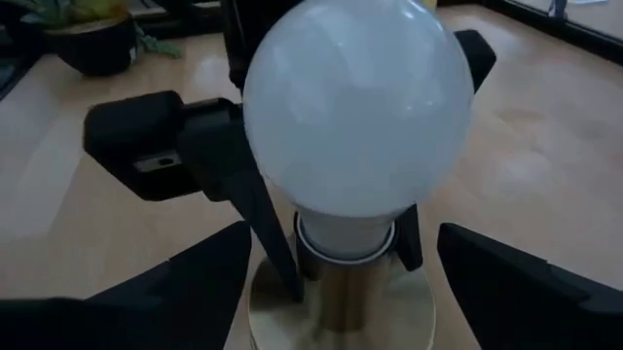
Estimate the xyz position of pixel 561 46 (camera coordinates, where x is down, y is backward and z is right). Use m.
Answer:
(-0.172, -0.414, 0.325)

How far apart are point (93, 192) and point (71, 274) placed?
7.1 cm

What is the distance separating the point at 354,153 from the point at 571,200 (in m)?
0.230

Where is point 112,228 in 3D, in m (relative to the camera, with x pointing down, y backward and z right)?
(0.036, -0.215, -0.138)

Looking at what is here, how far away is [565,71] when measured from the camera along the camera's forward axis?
360mm

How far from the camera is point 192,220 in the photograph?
220mm

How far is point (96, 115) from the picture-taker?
136mm

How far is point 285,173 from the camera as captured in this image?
7.5 cm

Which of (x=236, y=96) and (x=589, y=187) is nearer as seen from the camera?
(x=589, y=187)

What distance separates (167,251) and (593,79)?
1.485ft

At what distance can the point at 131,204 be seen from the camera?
0.231m

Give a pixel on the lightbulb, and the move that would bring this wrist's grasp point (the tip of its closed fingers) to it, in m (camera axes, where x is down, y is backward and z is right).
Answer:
(350, 126), offset (-0.029, 0.041, -0.003)

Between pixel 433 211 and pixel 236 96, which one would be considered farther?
pixel 236 96

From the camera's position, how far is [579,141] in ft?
0.876

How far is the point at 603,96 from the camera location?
12.50 inches

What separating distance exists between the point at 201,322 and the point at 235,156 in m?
0.071

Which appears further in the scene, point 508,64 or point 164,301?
point 508,64

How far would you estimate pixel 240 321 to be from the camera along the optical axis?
0.560 ft
